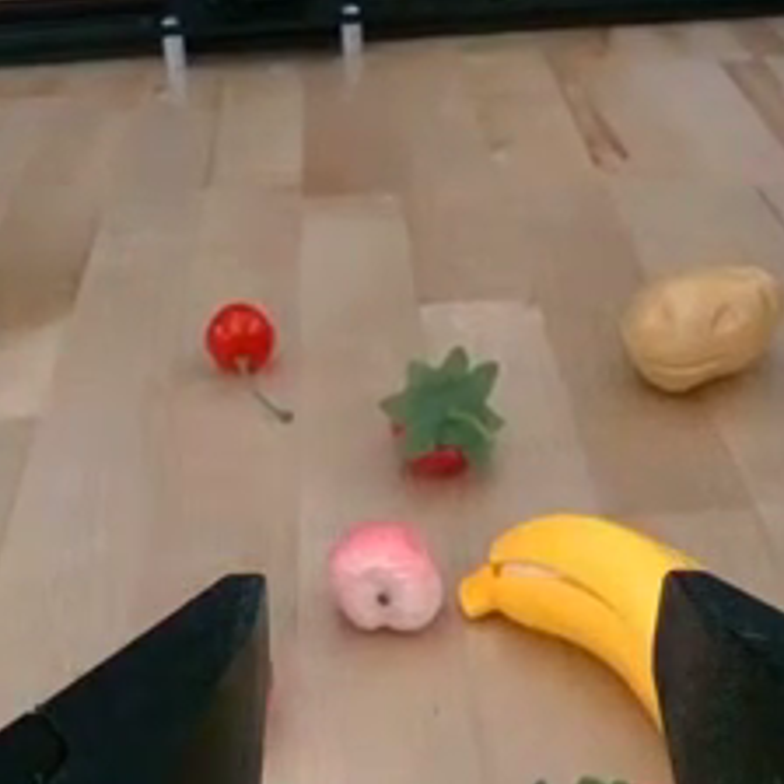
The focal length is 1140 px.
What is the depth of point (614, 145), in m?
0.565
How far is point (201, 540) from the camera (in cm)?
35.2
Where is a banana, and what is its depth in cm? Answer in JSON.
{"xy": [572, 579], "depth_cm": 29.5}
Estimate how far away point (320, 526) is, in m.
0.354
